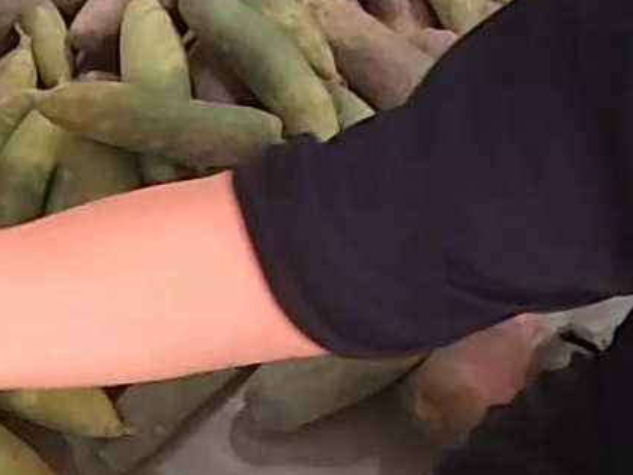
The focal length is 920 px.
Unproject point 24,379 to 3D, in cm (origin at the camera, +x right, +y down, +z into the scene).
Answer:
(-11.9, 5.7, 36.6)

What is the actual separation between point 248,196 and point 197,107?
393 millimetres

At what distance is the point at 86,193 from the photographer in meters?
0.776

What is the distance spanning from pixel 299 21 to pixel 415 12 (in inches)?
6.01

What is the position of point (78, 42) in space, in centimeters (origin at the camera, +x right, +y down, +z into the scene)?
(-24.0, -19.6, 88.7)

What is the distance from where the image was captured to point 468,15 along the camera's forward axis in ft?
3.106

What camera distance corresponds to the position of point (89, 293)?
356mm

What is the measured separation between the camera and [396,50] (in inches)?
34.66

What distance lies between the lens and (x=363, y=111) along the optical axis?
0.867m

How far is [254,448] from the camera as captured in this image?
2.590ft

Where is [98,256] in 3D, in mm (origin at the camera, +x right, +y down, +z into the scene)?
(-88, 7, 362)

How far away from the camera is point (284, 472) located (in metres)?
0.786

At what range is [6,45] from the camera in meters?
0.876

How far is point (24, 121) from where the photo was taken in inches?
33.10
